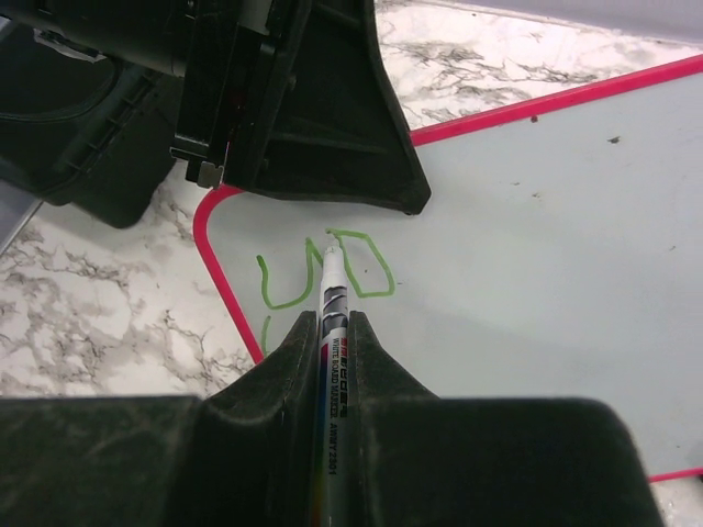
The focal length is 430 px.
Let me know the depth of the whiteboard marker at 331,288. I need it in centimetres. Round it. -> 15 cm.
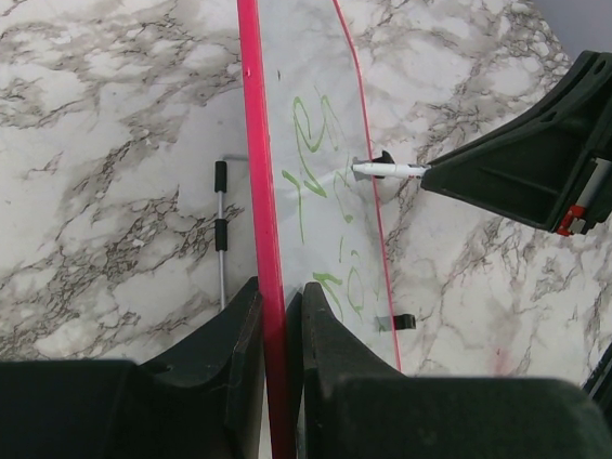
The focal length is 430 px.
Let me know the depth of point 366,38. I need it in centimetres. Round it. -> 48 cm.
